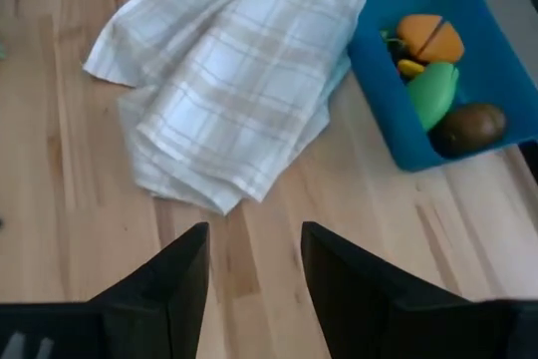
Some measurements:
Counting only the direction the gripper points, the white checked cloth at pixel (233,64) is ahead of the jaw tips by 28.0 centimeters.
To face the white checked cloth head-on, the hand should translate 0.7 centimeters left and 5.0 centimeters up.
Straight-line range from the fingertips to the brown kiwi: 31.5 centimeters.
